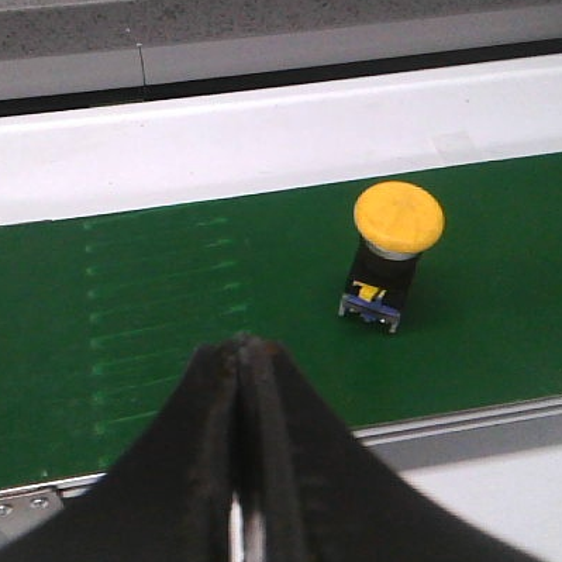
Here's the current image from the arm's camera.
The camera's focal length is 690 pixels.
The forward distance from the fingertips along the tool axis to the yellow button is 19.3 cm.
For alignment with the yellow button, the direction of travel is right.
